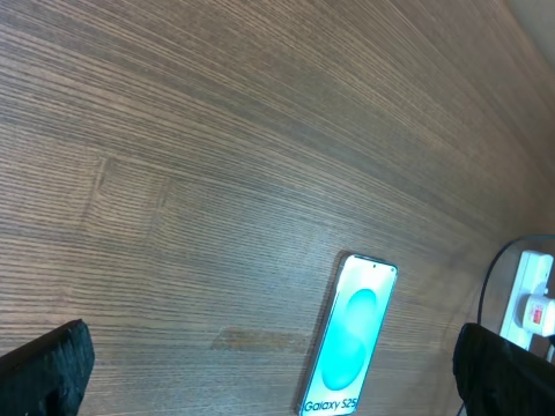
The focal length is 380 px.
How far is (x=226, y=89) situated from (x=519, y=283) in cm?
48.8

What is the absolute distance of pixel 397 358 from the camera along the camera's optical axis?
15.05 inches

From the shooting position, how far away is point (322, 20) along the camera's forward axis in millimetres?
267

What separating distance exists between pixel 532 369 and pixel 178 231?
0.643 feet

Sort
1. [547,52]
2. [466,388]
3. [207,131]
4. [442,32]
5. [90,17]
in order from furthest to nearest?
[547,52], [442,32], [207,131], [90,17], [466,388]

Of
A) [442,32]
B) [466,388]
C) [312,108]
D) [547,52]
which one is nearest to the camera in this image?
[466,388]

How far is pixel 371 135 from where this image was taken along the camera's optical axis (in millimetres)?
312

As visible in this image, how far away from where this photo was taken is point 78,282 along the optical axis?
8.02 inches

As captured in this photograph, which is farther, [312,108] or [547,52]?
[547,52]

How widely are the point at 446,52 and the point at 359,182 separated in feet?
0.526

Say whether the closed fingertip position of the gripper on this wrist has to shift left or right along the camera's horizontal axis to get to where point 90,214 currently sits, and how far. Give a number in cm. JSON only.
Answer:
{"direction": "left", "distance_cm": 10.0}

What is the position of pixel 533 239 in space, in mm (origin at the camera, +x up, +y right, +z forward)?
(-45, 364, 526)

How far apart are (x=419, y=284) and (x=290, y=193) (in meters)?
0.196

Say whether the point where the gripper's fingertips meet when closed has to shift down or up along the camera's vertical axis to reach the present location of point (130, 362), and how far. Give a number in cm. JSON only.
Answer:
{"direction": "down", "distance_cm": 6.0}

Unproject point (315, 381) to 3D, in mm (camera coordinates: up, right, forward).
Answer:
(-144, 31, 309)

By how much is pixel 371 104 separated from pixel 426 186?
109 millimetres

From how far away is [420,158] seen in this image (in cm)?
35.3

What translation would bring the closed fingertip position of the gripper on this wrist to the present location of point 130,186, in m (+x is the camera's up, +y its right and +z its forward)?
(0.046, -0.082, 0.116)

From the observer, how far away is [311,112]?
0.274 meters

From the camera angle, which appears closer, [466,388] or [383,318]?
[466,388]

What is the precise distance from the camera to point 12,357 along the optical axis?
0.235ft

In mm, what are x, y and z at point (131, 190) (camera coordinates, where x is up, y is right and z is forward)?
(10, -82, 212)

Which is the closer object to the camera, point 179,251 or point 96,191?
point 96,191

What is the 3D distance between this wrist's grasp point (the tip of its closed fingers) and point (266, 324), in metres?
0.192

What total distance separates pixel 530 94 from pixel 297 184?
1.200 ft

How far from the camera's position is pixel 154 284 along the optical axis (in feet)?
0.746

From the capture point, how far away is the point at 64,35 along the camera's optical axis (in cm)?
18.3
